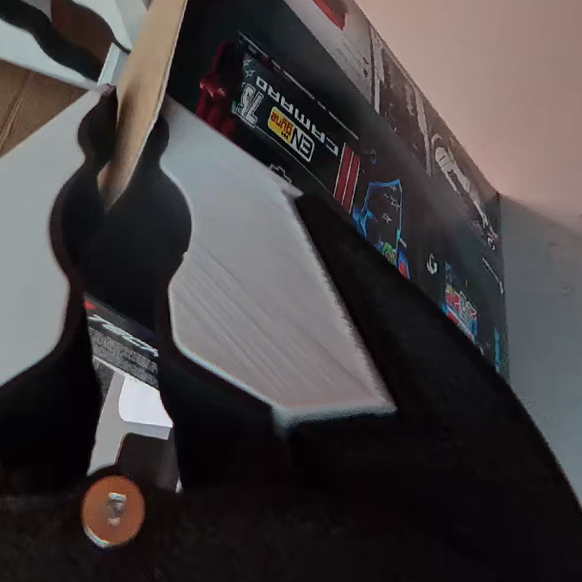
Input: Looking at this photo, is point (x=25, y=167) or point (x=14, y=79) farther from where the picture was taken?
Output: Point (x=14, y=79).
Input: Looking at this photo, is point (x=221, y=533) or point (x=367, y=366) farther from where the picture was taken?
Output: Point (x=367, y=366).
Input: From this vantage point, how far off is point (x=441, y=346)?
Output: Roughly 3.3 inches.
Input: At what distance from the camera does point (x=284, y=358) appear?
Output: Roughly 3.0 inches.
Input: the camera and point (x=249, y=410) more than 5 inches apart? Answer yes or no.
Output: No.
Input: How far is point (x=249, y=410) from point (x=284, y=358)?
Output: Roughly 0.3 inches.
